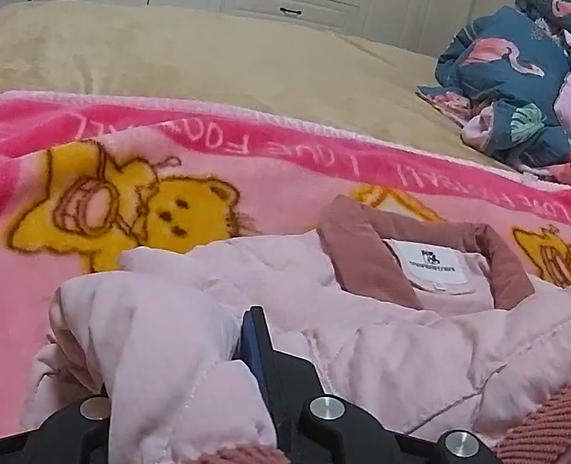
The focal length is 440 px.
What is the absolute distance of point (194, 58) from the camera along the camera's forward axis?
34.09 inches

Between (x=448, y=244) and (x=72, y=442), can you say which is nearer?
(x=72, y=442)

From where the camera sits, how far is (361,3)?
91.99 inches

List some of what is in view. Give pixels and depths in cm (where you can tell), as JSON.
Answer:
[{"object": "pink padded jacket", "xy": [460, 336]}, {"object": "bed", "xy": [135, 47], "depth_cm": 85.9}]

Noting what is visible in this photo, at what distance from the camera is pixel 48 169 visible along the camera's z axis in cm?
36.9

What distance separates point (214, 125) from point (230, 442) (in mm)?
506

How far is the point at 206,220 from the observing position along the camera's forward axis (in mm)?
413

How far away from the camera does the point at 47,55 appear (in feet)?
2.356

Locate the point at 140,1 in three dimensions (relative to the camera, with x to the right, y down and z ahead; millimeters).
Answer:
(-733, -1244, 2056)

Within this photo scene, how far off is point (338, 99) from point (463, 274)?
1.779ft

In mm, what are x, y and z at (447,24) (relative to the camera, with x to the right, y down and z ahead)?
(1093, -1302, 2511)

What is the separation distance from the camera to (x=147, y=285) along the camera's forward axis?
0.098m

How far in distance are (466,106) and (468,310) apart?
0.734m

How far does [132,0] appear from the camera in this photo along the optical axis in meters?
2.040

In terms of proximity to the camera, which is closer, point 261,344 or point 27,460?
point 27,460

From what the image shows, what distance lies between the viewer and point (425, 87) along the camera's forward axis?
1102mm

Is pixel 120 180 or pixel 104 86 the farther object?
pixel 104 86

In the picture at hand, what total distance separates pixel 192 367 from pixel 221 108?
56.3 cm
